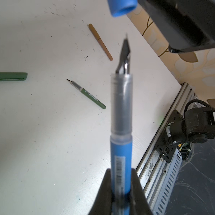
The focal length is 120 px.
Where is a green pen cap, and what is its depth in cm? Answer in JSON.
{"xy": [9, 76], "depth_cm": 25.4}
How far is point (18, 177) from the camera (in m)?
0.219
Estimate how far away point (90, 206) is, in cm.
25.7
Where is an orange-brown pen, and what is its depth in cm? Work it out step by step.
Location: (100, 41)
Edges: (89, 24), (112, 60)
Apparent span = √((112 − 89)² + (60 − 24)²) = 43 px
Real span ≈ 14.3 cm
Depth = focal length × real span / apparent span = 120 × 14.3 / 43 = 39.9 cm
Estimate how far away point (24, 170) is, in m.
0.226
